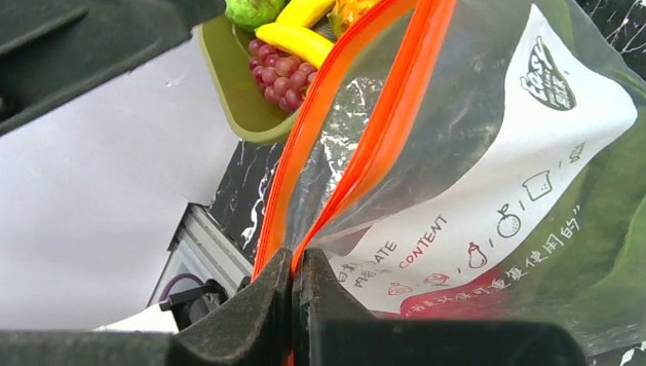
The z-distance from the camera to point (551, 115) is 15.3 centimetres.
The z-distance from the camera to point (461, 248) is 15.9 centimetres.
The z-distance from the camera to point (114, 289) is 73.6 centimetres.
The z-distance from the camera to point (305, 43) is 46.4 centimetres.
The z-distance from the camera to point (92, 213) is 66.1 centimetres.
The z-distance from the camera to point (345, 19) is 44.2 centimetres.
